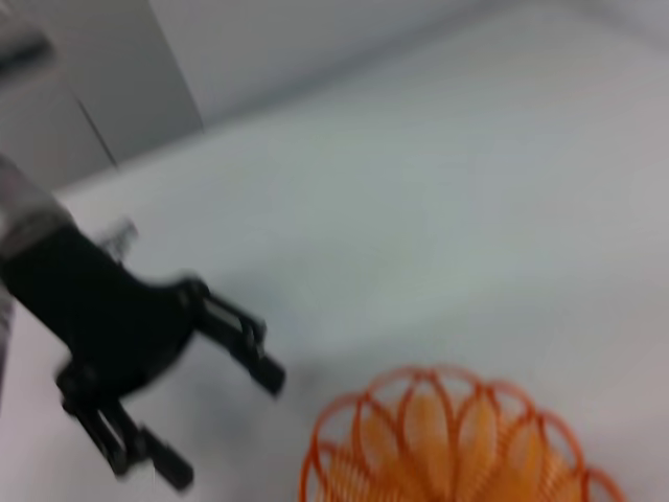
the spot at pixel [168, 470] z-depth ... 0.283 m.
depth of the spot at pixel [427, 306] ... 0.405 m.
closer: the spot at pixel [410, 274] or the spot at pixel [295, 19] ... The spot at pixel [410, 274].
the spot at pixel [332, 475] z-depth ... 0.293 m.
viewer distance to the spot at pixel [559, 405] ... 0.327 m.
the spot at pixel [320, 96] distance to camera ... 0.694 m.
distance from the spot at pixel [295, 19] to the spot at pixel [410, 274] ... 0.362 m.
